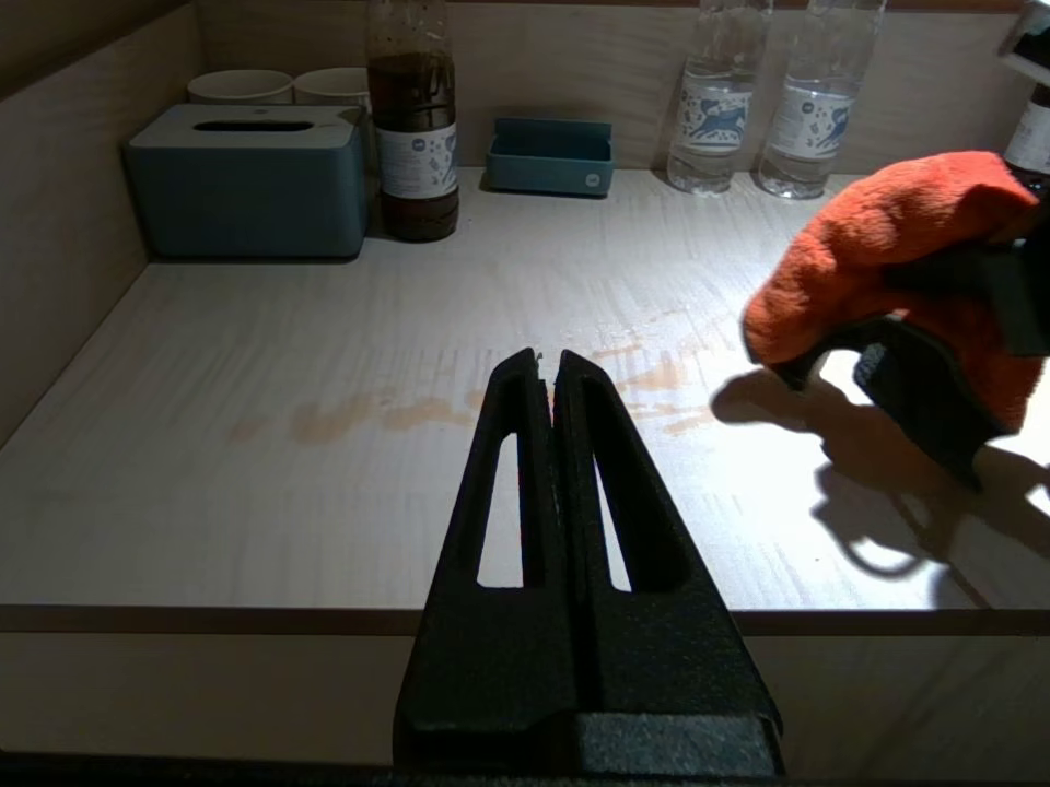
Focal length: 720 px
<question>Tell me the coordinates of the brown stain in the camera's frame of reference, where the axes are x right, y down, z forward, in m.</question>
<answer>(-0.093, 0.012, 0.405)</answer>
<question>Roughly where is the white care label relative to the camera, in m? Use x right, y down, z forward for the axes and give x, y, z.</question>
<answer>(-0.049, -0.185, 0.532)</answer>
